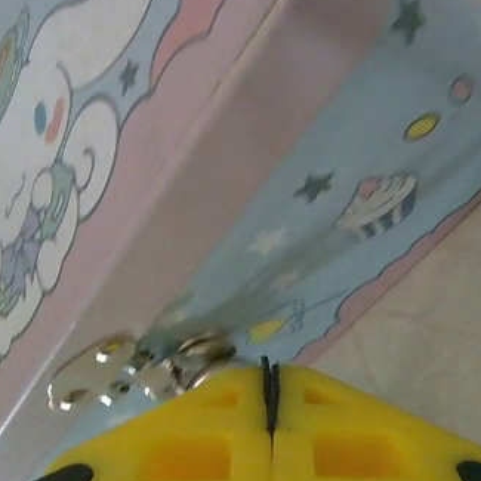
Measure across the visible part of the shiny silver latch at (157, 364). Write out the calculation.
Real size ~ 3.6 cm
Edges: (53, 378), (235, 355)
Size in the image = sqrt((235 - 53)**2 + (378 - 355)**2) = 183 px
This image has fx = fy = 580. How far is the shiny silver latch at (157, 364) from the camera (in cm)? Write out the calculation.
Distance = focal length * real size / size in the image = 580 * 3.6 / 183 = 11.4 cm
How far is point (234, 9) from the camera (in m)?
0.07
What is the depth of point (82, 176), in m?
0.10
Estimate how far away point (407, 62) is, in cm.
8.2
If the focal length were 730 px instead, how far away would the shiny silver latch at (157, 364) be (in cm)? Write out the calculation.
Distance = focal length * real size / size in the image = 730 * 3.6 / 183 = 14.4 cm
